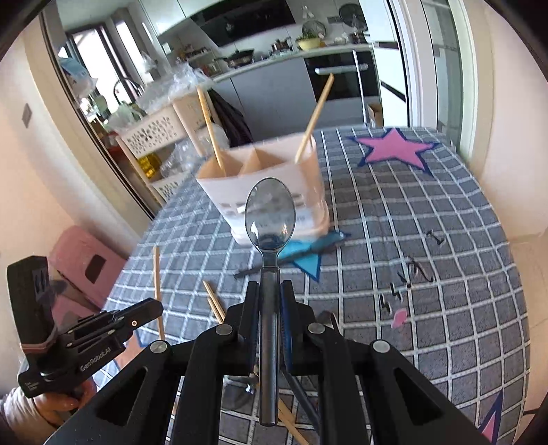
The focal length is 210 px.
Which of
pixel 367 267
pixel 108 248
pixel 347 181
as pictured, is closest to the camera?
pixel 367 267

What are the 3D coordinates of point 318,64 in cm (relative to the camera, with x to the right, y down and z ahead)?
(38.0, -133.3, 141.1)

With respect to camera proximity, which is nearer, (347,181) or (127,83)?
(347,181)

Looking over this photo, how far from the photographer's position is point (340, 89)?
60.63 inches

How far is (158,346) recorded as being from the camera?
6.2 cm

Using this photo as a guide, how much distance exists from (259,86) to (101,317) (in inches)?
78.23

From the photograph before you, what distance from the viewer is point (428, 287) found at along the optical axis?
0.197 meters

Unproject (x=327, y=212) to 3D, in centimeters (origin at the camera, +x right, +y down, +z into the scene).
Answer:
(8.0, -1.6, 31.3)

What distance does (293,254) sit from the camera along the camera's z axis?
0.295 meters

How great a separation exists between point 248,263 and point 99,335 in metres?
0.228

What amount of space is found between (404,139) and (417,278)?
0.378 m

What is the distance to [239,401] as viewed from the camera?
0.564ft

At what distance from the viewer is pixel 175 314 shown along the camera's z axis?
0.280 meters

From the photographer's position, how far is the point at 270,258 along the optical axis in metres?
0.126

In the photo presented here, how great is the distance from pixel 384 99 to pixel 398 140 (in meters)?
0.993

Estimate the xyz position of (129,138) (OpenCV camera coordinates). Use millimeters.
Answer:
(-598, -363, 692)

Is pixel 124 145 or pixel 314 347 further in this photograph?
pixel 124 145

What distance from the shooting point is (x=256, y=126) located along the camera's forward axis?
195.2 cm

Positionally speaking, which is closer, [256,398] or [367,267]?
[256,398]

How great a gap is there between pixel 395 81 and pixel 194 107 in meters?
0.986

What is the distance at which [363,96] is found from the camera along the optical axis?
4.969ft

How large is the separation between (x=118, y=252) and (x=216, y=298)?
125.1 cm

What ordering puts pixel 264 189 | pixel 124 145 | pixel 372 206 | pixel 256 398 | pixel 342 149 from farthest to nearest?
pixel 124 145
pixel 342 149
pixel 372 206
pixel 256 398
pixel 264 189
